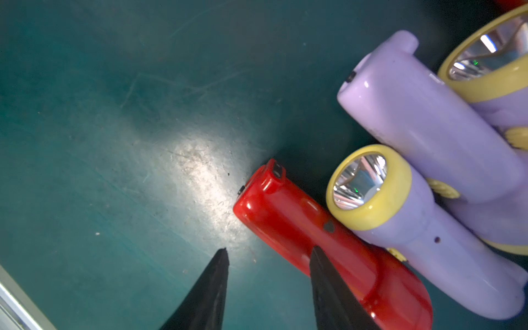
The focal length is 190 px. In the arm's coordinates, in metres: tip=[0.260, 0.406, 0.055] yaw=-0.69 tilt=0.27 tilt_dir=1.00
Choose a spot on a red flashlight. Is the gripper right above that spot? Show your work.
Red flashlight: pixel (299, 229)
Where the gripper would land: (265, 219)
Error right in the image ~ 0.019 m
Error up in the image ~ 0.017 m (as if seen from straight overhead; perspective puts the point's pixel below the landing spot)
Image right, in the arm's axes = (cos(yaw), sin(yaw)) = (cos(-0.69), sin(-0.69)) = (0.771, -0.637)
Image up, in the arm's axes = (-sin(yaw), cos(yaw)) = (0.637, 0.771)
Move = error right * image right + error up * image up = 0.019 * (0.771, -0.637) + 0.017 * (0.637, 0.771) = (0.025, 0.001) m
Target = tip + move = (0.260, 0.406) + (0.025, 0.001) = (0.285, 0.407) m
Length of the move = sqrt(0.025**2 + 0.001**2) = 0.025 m
Lined up (within 0.02 m)? 0.025 >= 0.02, so no
